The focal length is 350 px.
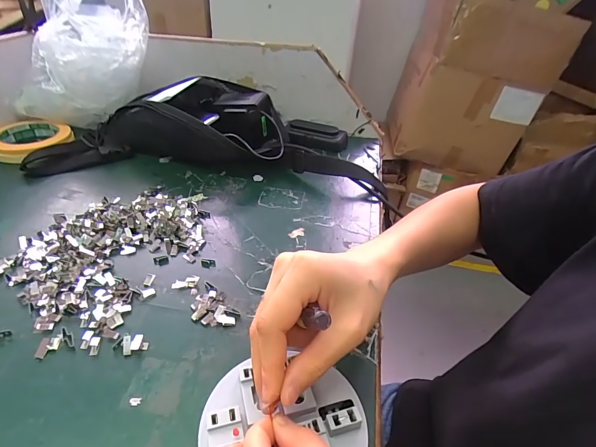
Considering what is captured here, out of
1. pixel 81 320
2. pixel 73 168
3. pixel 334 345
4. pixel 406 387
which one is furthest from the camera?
pixel 73 168

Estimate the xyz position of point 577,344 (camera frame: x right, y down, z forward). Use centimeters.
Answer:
(15.6, 6.8, 19.7)

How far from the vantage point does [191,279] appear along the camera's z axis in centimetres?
33.1

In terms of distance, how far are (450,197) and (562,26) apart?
4.043 ft

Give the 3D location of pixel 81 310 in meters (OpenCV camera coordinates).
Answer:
(-0.183, 0.073, 0.294)

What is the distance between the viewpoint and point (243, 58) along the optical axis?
569 millimetres

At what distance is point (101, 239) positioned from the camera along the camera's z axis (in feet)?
1.187

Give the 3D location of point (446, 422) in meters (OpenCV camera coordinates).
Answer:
(0.116, 0.155, 0.274)

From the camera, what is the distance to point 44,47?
507mm

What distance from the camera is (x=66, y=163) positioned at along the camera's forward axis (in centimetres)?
48.2

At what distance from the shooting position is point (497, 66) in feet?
3.994

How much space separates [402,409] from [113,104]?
581 mm

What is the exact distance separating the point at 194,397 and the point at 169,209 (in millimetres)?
222

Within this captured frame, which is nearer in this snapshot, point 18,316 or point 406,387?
point 18,316

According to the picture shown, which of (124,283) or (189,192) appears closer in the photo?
(124,283)

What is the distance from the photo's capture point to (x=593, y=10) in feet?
3.692

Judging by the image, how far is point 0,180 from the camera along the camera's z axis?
456mm

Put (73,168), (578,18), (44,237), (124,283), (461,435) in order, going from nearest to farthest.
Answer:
(461,435), (124,283), (44,237), (73,168), (578,18)

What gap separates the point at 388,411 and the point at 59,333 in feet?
1.116

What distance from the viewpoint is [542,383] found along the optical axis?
0.672 ft

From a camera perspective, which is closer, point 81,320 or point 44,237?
point 81,320

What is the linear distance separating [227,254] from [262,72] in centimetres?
35.6

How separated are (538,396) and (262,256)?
0.246m
